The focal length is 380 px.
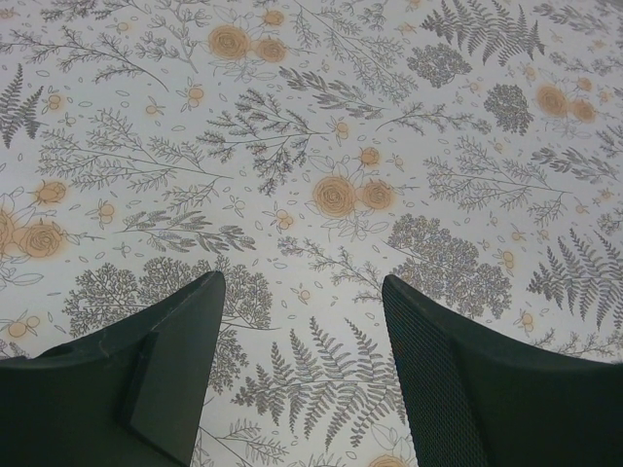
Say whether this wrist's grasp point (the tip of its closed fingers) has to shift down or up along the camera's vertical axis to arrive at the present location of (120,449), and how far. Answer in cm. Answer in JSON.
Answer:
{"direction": "down", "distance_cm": 2.3}

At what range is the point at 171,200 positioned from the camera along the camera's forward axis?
0.318 m

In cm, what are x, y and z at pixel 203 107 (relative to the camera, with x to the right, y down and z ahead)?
(-9.0, -11.7, 34.4)

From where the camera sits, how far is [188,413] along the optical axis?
0.108m

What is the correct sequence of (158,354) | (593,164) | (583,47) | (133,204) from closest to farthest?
(158,354) → (133,204) → (593,164) → (583,47)

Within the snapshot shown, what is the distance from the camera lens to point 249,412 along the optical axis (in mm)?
289

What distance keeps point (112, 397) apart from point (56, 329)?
26.2 centimetres

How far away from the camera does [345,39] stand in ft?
1.284

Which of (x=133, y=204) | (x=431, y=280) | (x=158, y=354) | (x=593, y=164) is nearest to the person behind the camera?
(x=158, y=354)

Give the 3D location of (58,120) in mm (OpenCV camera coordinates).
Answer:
(-205, -98, 316)

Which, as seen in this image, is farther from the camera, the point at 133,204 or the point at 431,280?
the point at 431,280

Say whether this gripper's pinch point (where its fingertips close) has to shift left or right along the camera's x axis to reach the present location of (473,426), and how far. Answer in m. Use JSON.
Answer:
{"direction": "right", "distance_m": 0.032}

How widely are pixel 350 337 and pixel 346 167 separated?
0.499 ft

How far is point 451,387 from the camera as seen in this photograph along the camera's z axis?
7.9 cm

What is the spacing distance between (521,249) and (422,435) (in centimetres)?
32.9

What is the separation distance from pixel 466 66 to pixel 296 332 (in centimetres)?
33.8

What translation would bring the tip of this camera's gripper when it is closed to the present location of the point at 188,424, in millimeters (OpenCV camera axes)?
(-32, 36, -41)

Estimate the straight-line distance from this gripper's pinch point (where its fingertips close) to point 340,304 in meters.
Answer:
0.181

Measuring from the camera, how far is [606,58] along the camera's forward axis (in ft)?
1.504

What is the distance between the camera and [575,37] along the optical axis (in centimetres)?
45.8

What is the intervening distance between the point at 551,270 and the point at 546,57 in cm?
25.6

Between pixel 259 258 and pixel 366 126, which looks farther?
pixel 366 126

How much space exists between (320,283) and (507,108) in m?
0.286

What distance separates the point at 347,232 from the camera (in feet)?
1.115

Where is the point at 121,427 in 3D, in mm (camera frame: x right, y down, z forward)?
(-33, 35, 69)

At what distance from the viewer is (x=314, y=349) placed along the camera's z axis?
31.0cm

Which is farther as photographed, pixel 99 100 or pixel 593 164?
pixel 593 164
